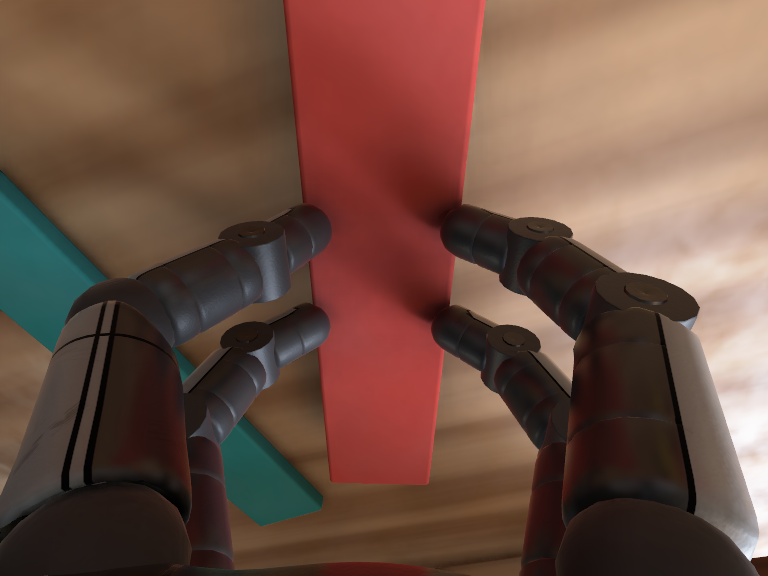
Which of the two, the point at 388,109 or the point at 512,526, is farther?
the point at 512,526

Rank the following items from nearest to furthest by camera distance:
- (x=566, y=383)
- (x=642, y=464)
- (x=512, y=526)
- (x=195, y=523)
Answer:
(x=642, y=464)
(x=195, y=523)
(x=566, y=383)
(x=512, y=526)

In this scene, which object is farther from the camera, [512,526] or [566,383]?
[512,526]

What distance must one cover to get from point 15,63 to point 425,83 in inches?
5.70

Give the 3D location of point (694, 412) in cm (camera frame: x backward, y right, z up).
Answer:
(-5.3, 4.0, -1.6)

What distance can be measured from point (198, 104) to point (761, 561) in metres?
1.585

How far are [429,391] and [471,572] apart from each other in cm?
23.1

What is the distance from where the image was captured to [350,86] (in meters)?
0.109

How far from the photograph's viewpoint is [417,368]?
163 millimetres

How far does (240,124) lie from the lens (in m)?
0.151

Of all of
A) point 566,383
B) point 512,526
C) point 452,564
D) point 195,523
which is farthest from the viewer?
point 452,564

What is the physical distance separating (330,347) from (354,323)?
1.5 centimetres

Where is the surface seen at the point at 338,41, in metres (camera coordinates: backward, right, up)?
(-0.104, -0.012, 0.063)

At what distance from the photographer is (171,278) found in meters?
0.083

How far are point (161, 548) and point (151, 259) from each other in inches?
6.52

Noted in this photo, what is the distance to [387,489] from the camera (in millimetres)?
270

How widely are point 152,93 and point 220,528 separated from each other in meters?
0.143

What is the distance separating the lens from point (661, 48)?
0.135m

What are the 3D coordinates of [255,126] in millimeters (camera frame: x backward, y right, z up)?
(-151, -48, 60)

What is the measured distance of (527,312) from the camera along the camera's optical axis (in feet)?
0.631

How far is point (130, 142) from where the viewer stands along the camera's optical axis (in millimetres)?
155

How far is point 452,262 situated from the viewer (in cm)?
13.7

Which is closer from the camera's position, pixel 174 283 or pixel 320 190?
pixel 174 283
